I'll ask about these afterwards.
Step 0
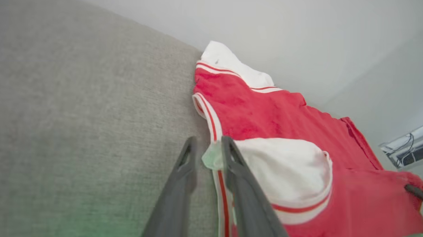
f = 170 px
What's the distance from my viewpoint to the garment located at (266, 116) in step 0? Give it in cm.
Approximately 21.6 centimetres.
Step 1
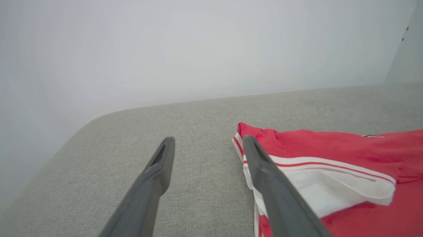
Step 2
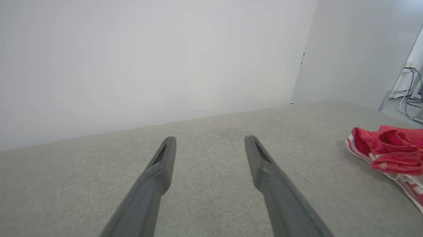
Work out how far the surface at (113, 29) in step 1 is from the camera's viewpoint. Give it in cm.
It's about 50.3 centimetres away.
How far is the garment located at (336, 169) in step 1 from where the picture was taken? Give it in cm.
Its depth is about 18.4 centimetres.
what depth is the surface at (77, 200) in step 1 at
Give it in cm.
Looks like 24.0 centimetres.
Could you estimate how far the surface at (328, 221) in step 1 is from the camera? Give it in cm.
The depth is 17.0 centimetres.
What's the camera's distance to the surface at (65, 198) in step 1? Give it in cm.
It's roughly 24.7 centimetres from the lens.
